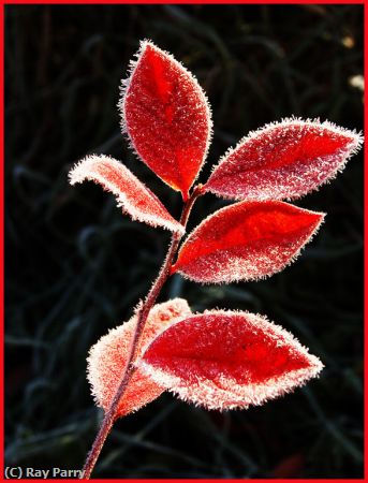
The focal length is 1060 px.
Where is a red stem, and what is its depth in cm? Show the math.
Pixel: (136, 339)
Endpoints: (85, 477), (199, 185)
Size in pixels = sqrt((199 - 85)^2 + (477 - 185)^2) = 313 px
Physical size: about 5.3 cm
Depth = focal length * physical size / size in pixels = 1060 * 5.3 / 313 = 17.9 cm
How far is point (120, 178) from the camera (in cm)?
18.3
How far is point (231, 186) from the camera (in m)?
0.187
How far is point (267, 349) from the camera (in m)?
0.182
